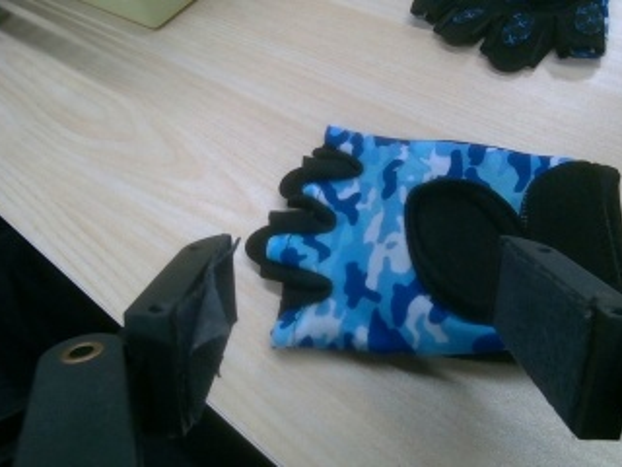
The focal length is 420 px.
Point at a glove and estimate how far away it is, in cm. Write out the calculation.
Pixel: (523, 26)
Edges: (442, 35), (605, 35)
Size in pixels = 605 − 442 = 163 px
Physical size ≈ 7.0 cm
Depth = focal length × physical size / size in pixels = 420 × 7.0 / 163 = 18.0 cm
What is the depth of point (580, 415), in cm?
6.8
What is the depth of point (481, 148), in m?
0.153
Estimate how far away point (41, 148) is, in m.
0.204
